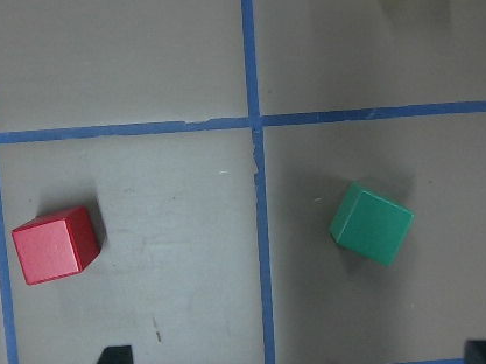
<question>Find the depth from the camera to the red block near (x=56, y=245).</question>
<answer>The camera is 44.3 centimeters from the red block near (x=56, y=245).</answer>
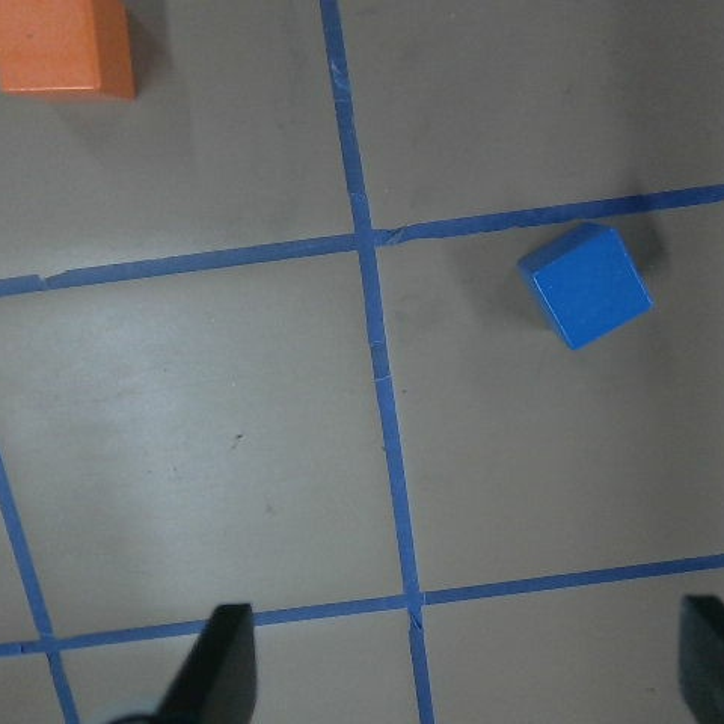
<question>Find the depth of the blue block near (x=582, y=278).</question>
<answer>The camera is 36.4 centimeters from the blue block near (x=582, y=278).</answer>
